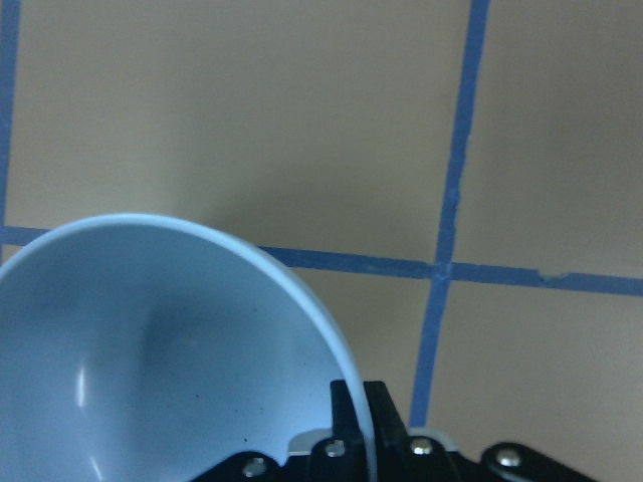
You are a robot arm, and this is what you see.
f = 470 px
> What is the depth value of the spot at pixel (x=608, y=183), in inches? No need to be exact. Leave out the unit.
10
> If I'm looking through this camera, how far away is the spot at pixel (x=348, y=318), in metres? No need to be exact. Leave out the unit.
0.25
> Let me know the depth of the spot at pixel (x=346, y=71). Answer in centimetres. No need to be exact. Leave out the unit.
24
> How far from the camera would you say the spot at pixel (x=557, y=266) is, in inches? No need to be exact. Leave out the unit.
10
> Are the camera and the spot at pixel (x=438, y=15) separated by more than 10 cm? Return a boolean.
True
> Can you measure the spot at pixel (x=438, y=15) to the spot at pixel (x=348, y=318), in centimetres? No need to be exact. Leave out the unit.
17
